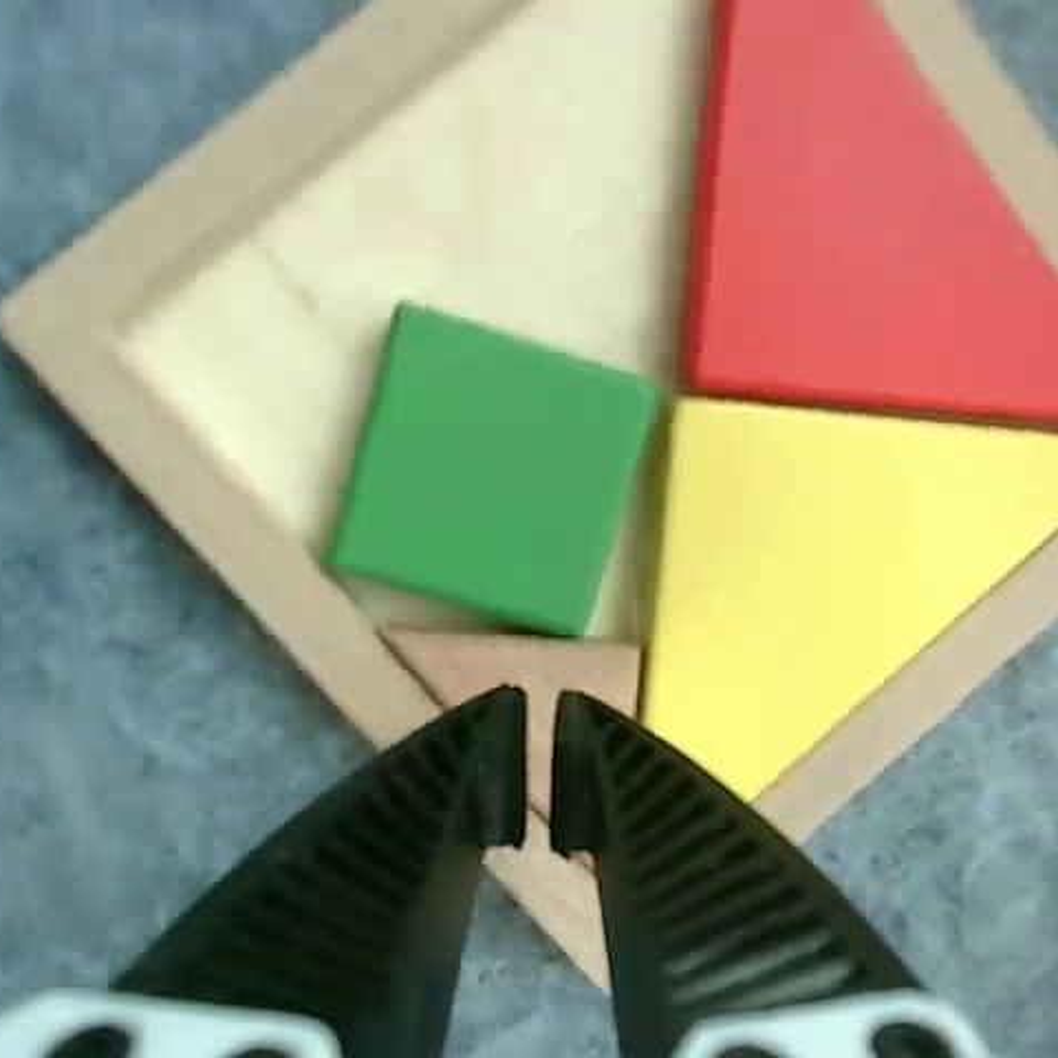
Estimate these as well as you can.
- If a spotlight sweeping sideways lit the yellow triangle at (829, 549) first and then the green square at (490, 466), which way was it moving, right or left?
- Left
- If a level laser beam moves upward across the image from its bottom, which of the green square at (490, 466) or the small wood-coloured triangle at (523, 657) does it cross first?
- The small wood-coloured triangle
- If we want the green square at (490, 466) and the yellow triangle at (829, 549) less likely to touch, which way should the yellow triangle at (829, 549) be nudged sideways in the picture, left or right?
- Right
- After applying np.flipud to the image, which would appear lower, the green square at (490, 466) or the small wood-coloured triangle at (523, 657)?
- The green square
